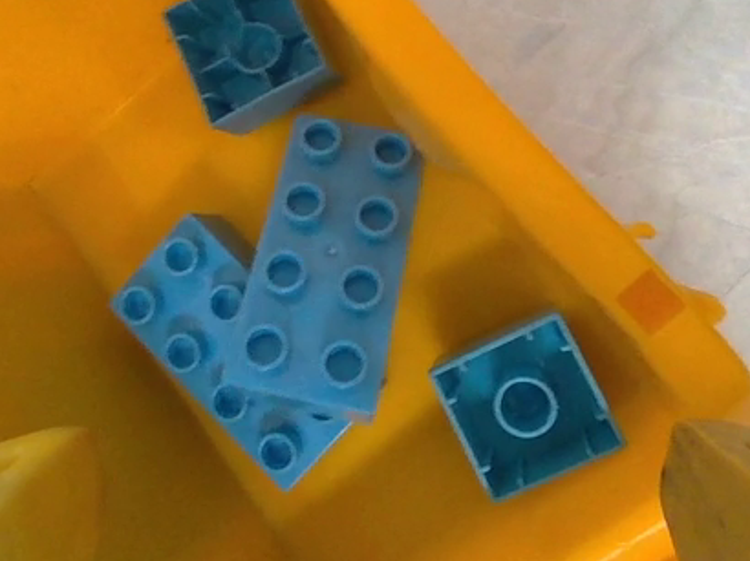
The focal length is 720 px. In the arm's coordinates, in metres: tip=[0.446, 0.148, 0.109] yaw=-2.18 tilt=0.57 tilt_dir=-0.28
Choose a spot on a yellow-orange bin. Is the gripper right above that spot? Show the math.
Yellow-orange bin: pixel (4, 137)
Going straight down, the gripper lands at: (440, 375)
Gap right in the image ~ -0.104 m
Gap up in the image ~ 0.056 m
Image right, in the arm's axes = (cos(yaw), sin(yaw)) = (cos(-2.18), sin(-2.18)) = (-0.572, -0.820)
Image up, in the arm's axes = (-sin(yaw), cos(yaw)) = (0.820, -0.572)
Move = gap right * image right + gap up * image up = -0.104 * (-0.572, -0.820) + 0.056 * (0.820, -0.572) = (0.105, 0.053) m
Target = tip + move = (0.446, 0.148) + (0.105, 0.053) = (0.551, 0.201) m
Length of the move = sqrt(0.105**2 + 0.053**2) = 0.118 m
Lined up (within 0.02 m)? 0.118 >= 0.02, so no
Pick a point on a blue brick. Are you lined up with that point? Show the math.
Blue brick: pixel (525, 402)
Going straight down, the gripper lands at: (440, 375)
Gap right in the image ~ 0.018 m
Gap up in the image ~ -0.007 m
Image right, in the arm's axes = (cos(yaw), sin(yaw)) = (cos(-2.18), sin(-2.18)) = (-0.572, -0.820)
Image up, in the arm's axes = (-sin(yaw), cos(yaw)) = (0.820, -0.572)
Move = gap right * image right + gap up * image up = 0.018 * (-0.572, -0.820) + (-0.007) * (0.820, -0.572) = (-0.016, -0.011) m
Target = tip + move = (0.446, 0.148) + (-0.016, -0.011) = (0.430, 0.137) m
Length of the move = sqrt((-0.016)**2 + (-0.011)**2) = 0.019 m
Lined up (within 0.02 m)? 0.019 < 0.02, so yes
